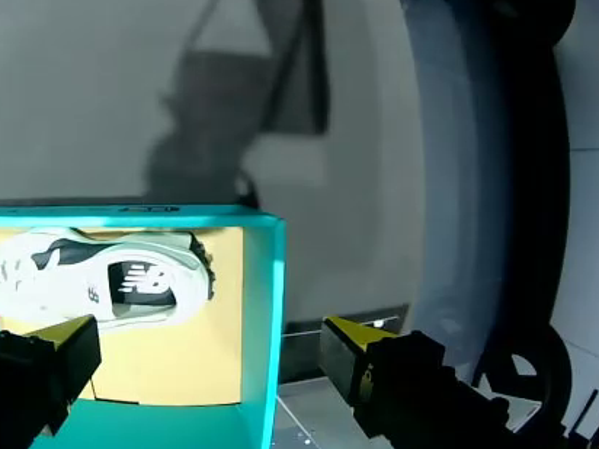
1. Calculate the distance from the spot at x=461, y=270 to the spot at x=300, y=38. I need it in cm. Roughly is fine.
159cm
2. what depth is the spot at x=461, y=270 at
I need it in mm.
1561mm
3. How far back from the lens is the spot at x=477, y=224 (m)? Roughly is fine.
1.57m
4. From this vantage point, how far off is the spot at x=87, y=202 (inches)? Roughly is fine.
12in
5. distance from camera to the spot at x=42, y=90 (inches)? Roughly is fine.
10in
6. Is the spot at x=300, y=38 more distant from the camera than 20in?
no
